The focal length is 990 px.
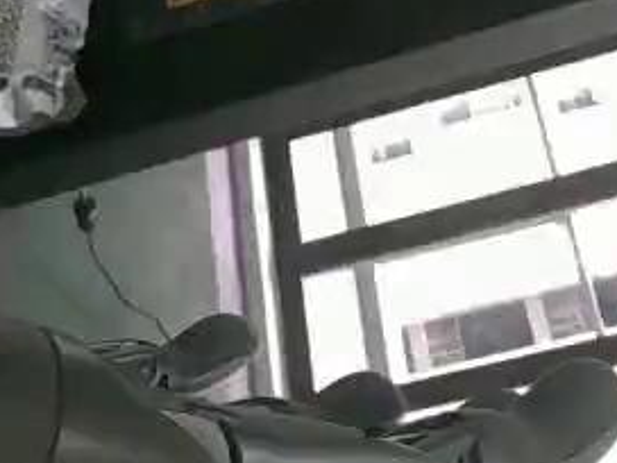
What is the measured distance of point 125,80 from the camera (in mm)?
516

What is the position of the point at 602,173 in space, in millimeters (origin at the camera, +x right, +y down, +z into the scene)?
(1030, -204, 3370)

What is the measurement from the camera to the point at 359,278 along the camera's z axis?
3.631 meters

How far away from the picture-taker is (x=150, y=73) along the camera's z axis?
1.679 feet

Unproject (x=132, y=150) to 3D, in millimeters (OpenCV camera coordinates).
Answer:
(-90, -43, 515)

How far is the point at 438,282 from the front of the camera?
349.9cm

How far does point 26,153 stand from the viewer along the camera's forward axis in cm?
52.1

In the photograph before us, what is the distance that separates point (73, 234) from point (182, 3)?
0.616 ft

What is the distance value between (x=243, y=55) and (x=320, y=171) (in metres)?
3.334

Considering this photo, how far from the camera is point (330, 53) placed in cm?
48.3

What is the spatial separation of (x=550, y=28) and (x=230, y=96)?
162 millimetres

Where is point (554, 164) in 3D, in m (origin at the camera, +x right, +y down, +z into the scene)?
(0.891, -0.243, 3.488)

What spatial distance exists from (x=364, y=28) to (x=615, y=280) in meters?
2.953

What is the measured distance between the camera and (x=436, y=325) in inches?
135.83

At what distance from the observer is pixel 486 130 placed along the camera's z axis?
3.633 metres

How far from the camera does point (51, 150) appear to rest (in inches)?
20.34
